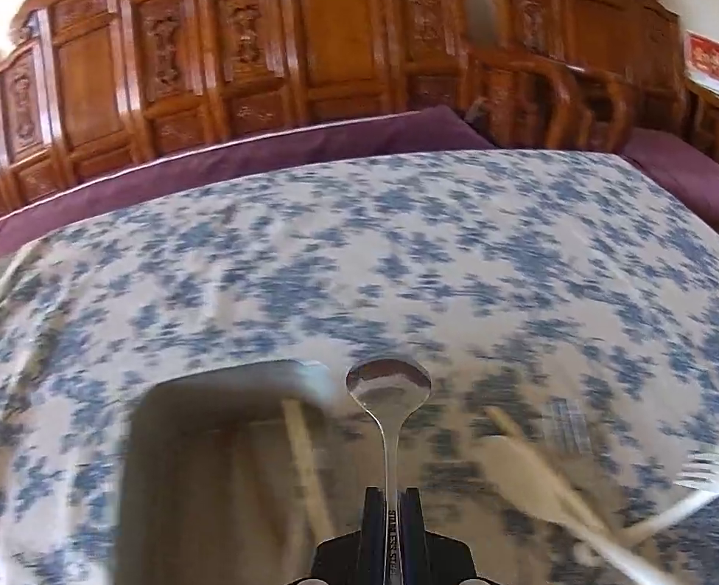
Give a pixel on the metal spoon, and its distance along the optical axis in cm.
(x=388, y=389), 16 cm

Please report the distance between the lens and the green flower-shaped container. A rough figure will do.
Not visible

Camera distance of the spot at pixel (x=597, y=307)? A rough figure will do.
About 36 cm

Tell me the distance from the viewpoint to the spot at pixel (x=568, y=364). A rough figure will do.
About 31 cm

